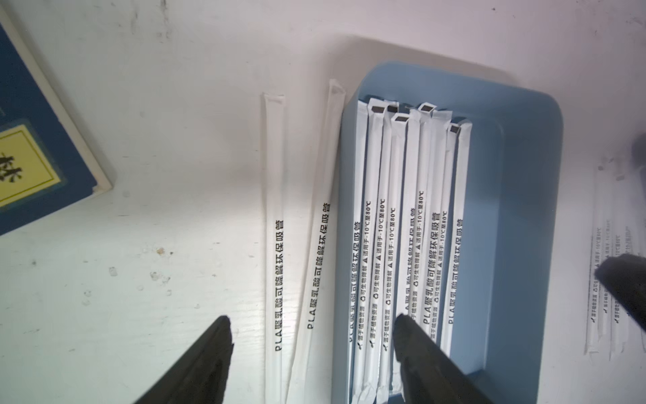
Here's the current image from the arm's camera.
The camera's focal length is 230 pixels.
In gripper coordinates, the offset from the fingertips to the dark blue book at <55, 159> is 13.9 cm left, 5.2 cm up and 5.2 cm forward.
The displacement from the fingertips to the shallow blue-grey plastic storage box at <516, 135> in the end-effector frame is 18.4 cm right, 4.3 cm up and 15.0 cm forward.
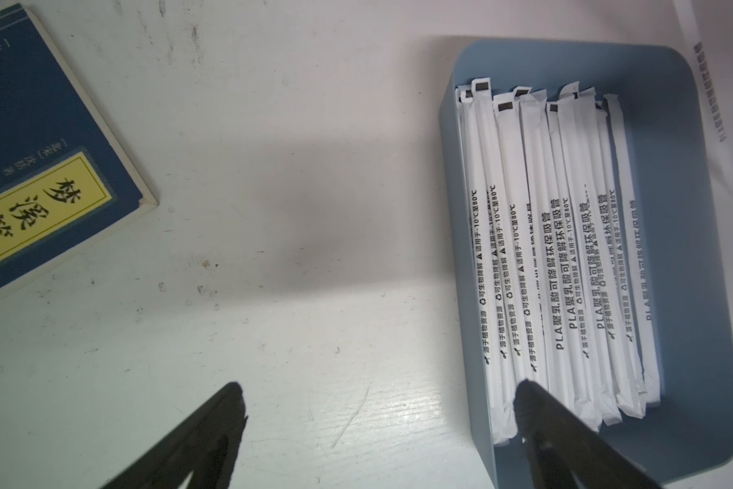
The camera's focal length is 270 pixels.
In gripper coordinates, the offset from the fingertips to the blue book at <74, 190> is 17.7 cm left, 4.2 cm up and 8.8 cm forward.
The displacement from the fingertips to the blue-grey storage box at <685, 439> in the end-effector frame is 21.6 cm right, 12.0 cm down and 5.3 cm forward.
